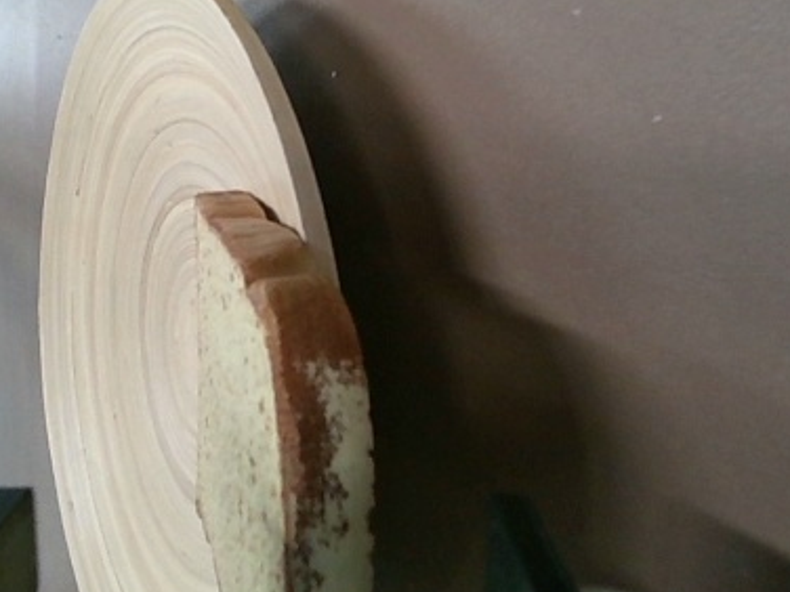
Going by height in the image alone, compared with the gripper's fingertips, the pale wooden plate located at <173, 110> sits higher.
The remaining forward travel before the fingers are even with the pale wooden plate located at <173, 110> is 149 millimeters.
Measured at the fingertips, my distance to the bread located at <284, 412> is 24 millimeters.
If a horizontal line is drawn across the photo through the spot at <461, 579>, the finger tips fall above it.
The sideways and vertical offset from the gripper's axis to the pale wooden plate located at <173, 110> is 42 millimeters to the left and 83 millimeters up.
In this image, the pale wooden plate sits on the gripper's left.
